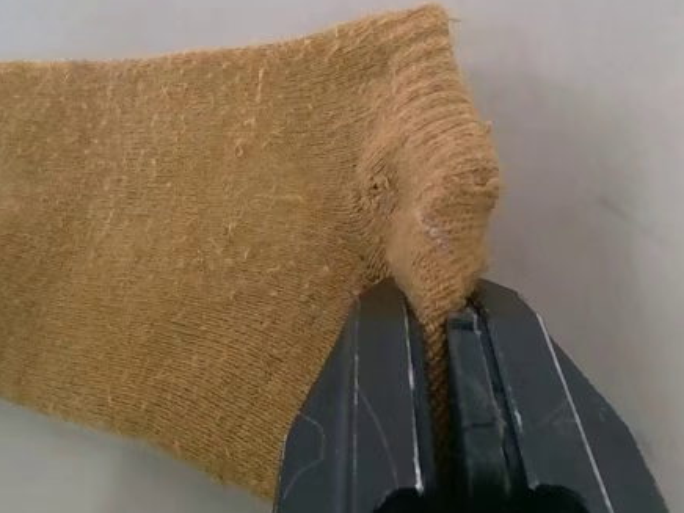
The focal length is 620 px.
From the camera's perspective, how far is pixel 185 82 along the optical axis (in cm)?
12.4

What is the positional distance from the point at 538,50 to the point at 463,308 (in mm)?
73

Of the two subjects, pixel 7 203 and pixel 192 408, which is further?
pixel 7 203

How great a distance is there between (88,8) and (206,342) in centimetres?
11.4

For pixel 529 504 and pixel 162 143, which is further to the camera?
pixel 162 143

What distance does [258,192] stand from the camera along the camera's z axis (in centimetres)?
11.1

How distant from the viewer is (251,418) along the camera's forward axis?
9.7 centimetres

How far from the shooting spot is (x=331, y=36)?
11.4 cm

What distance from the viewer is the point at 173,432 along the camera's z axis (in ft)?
0.324

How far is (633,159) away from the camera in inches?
4.42

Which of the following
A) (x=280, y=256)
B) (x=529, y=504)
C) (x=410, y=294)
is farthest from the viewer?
(x=280, y=256)

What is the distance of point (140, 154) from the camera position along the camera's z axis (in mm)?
122

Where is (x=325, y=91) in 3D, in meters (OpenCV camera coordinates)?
(-0.003, -0.030, 0.112)

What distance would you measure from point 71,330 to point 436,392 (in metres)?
0.070

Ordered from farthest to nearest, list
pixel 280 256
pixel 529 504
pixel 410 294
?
pixel 280 256, pixel 410 294, pixel 529 504

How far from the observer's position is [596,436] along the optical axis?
60 mm

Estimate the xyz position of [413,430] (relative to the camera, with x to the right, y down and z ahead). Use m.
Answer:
(0.007, 0.017, 0.061)

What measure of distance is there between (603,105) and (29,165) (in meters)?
0.116

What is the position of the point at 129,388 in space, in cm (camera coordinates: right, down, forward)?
(-3.5, 2.2, 10.4)

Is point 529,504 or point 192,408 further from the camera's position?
point 192,408

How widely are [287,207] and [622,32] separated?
7.9 cm

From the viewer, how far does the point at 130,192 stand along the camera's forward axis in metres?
0.120

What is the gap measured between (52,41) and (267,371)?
121mm
